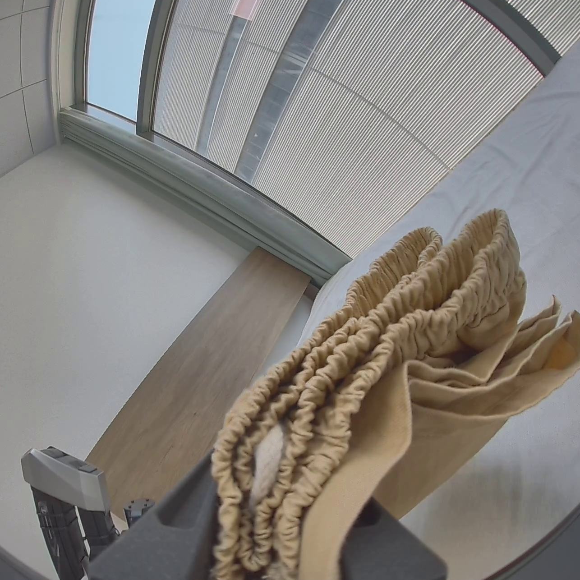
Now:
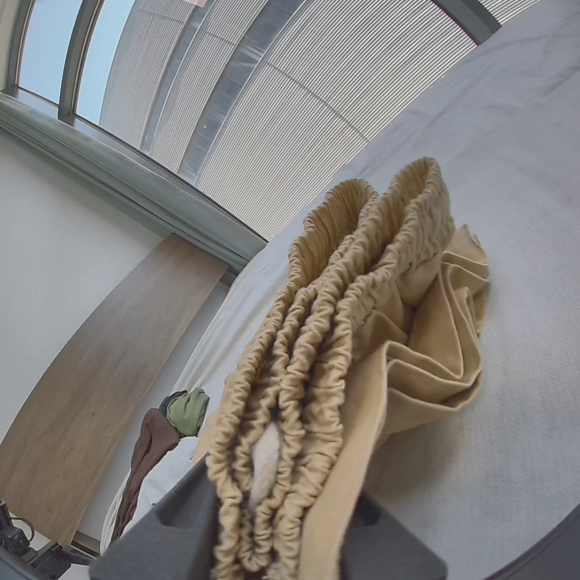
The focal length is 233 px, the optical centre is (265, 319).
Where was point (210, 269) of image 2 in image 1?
[295, 282]
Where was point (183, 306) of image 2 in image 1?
[274, 317]
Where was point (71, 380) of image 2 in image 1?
[173, 383]
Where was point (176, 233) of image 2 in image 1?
[261, 247]
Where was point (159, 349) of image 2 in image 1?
[255, 356]
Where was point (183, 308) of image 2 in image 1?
[274, 318]
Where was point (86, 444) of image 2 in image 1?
[186, 441]
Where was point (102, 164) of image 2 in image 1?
[190, 181]
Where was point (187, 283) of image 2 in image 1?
[276, 294]
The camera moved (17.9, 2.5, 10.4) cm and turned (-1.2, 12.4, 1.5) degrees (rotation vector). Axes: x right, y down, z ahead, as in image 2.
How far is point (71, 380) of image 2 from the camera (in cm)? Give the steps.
Same point in image 1: (173, 383)
Lens distortion: too large to triangulate
Depth by eye ≈ 72.1 cm
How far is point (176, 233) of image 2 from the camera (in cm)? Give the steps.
Same point in image 1: (261, 247)
Lens distortion: too large to triangulate
Depth by eye ≈ 125.4 cm
